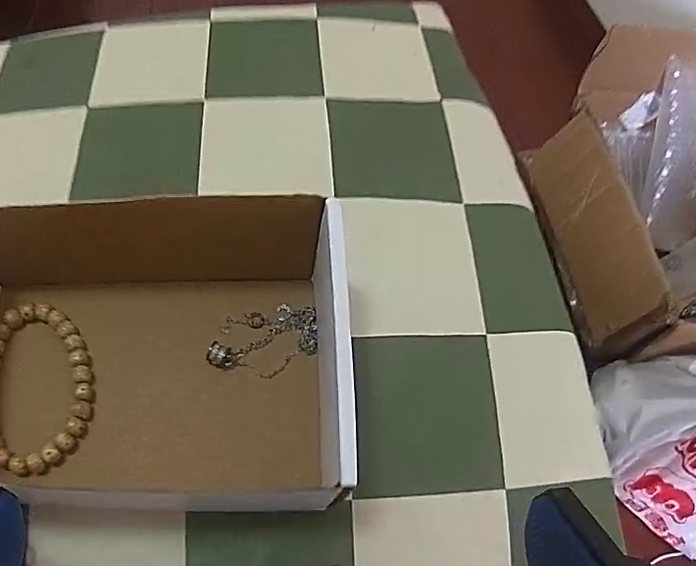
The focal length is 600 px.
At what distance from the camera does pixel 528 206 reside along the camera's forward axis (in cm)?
34.9

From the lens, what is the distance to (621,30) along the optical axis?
0.65 metres

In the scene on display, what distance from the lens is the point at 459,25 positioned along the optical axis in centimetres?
109.5

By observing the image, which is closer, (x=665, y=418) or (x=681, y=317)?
(x=665, y=418)

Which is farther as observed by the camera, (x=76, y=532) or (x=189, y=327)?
(x=189, y=327)

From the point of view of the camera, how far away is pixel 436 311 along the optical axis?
12.12 inches

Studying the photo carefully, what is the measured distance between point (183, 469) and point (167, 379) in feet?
0.14

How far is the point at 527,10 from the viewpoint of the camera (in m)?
1.16

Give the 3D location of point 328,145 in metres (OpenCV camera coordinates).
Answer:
(-0.010, -0.080, 0.348)

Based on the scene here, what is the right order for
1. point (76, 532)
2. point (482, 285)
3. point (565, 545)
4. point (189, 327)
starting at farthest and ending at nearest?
point (482, 285) → point (189, 327) → point (76, 532) → point (565, 545)

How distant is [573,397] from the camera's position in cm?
29.6

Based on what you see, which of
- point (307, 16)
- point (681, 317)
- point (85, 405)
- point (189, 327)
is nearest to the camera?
point (85, 405)

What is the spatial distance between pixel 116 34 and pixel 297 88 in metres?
0.14

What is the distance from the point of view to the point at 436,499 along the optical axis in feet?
0.87

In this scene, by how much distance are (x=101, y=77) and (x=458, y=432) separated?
0.31 metres

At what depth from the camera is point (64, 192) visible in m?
0.31

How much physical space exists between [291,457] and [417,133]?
206 millimetres

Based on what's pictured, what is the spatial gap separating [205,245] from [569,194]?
2.005 feet

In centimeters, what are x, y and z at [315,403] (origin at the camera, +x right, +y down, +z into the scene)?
(-1.5, 5.6, 27.7)

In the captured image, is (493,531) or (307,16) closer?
(493,531)

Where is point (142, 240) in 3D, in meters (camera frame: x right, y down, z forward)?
(-0.092, -0.020, 0.262)

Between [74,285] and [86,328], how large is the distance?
0.081 feet

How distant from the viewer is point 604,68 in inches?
28.12
